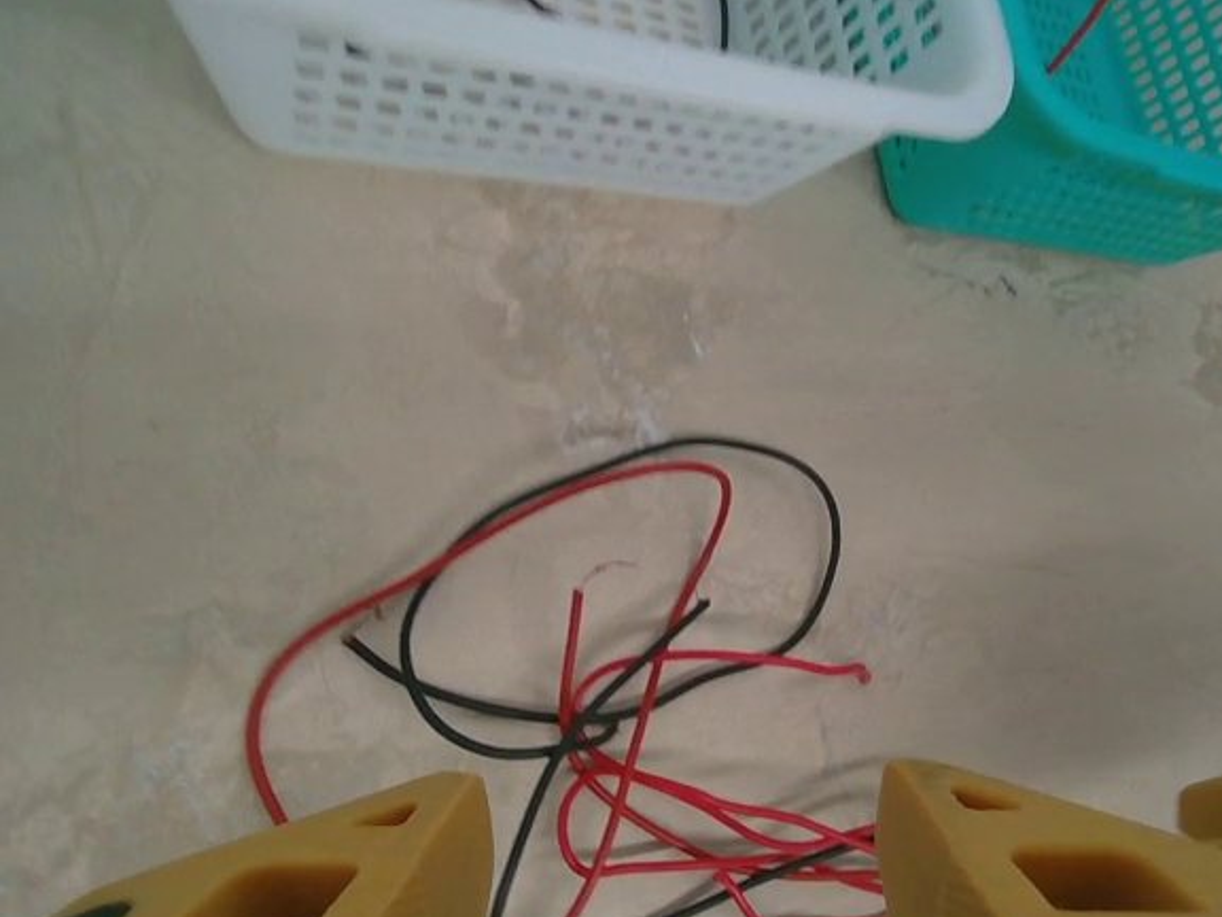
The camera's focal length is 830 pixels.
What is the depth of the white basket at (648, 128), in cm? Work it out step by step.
Real span ≈ 23.6 cm
Edges: (223, 99), (1008, 99)
Span in pixels = 1008 − 223 = 785 px
Distance from the camera = focal length × real span ÷ span in pixels = 830 × 23.6 ÷ 785 = 25.0 cm
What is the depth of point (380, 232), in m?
0.274
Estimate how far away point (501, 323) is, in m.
0.282
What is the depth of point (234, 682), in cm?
22.0
